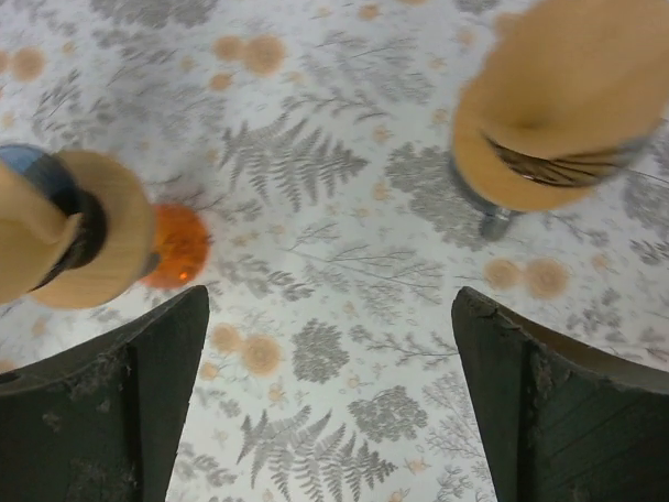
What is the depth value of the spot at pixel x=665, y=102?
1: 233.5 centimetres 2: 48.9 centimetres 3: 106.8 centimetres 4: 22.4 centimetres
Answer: 4
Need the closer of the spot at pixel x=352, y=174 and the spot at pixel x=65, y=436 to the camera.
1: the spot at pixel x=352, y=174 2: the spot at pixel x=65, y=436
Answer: 2
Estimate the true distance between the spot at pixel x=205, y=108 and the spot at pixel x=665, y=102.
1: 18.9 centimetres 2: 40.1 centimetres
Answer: 2
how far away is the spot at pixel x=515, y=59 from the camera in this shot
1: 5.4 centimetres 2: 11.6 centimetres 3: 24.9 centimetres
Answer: 3
